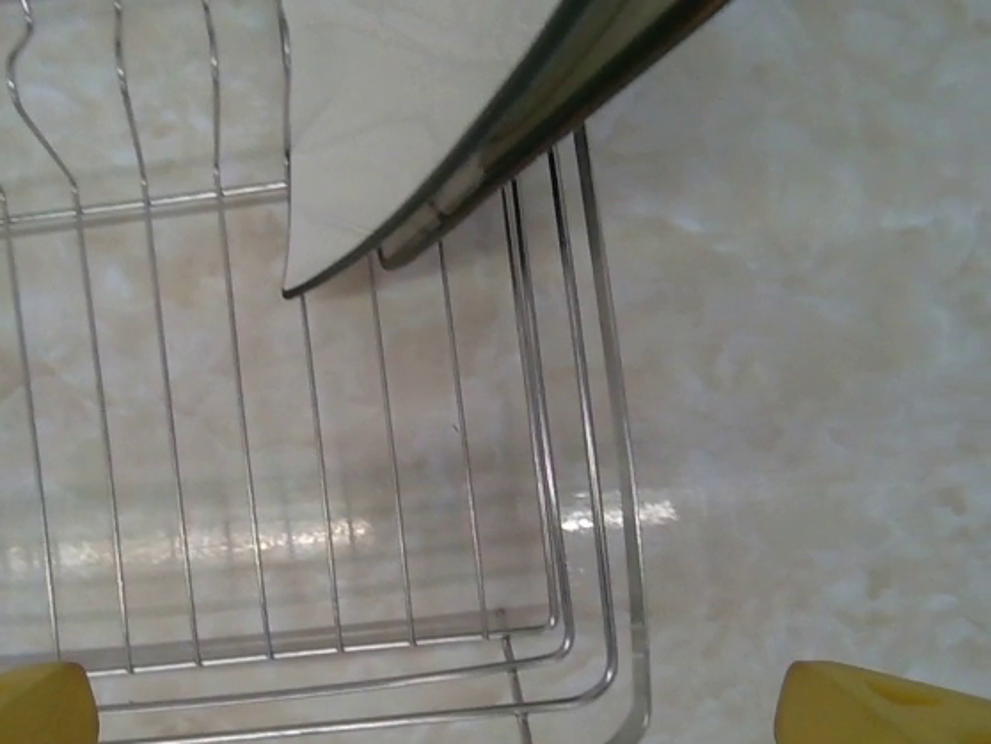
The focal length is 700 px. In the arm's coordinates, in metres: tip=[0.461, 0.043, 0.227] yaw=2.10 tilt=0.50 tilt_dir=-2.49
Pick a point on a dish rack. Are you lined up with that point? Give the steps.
Dish rack: at (322, 531)
Spot straight below the gripper: (465, 538)
Offset right in the picture: about -0.063 m
Offset up in the picture: about 0.002 m
Picture right, in the arm's axes = (cos(yaw), sin(yaw)) = (cos(2.10), sin(2.10)) = (-0.505, 0.863)
Picture up, in the arm's axes = (-sin(yaw), cos(yaw)) = (-0.863, -0.505)
Move = offset right * picture right + offset up * picture up = -0.063 * (-0.505, 0.863) + 0.002 * (-0.863, -0.505) = (0.030, -0.055) m
Goal = tip + move = (0.461, 0.043) + (0.030, -0.055) = (0.491, -0.012) m
Distance to move = sqrt(0.030^2 + (-0.055)^2) = 0.063 m
Lined up (within 0.02 m)? 0.063 >= 0.02, so no
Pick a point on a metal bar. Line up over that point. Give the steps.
Metal bar: at (141, 167)
Spot straight below the gripper: (465, 538)
Offset right in the picture: about -0.145 m
Offset up in the picture: about 0.168 m
Picture right, in the arm's axes = (cos(yaw), sin(yaw)) = (cos(2.10), sin(2.10)) = (-0.505, 0.863)
Picture up, in the arm's axes = (-sin(yaw), cos(yaw)) = (-0.863, -0.505)
Move = offset right * picture right + offset up * picture up = -0.145 * (-0.505, 0.863) + 0.168 * (-0.863, -0.505) = (-0.072, -0.210) m
Goal = tip + move = (0.461, 0.043) + (-0.072, -0.210) = (0.389, -0.167) m
Distance to move = sqrt((-0.072)^2 + (-0.210)^2) = 0.222 m
Lined up already (within 0.02 m)? 0.222 >= 0.02, so no
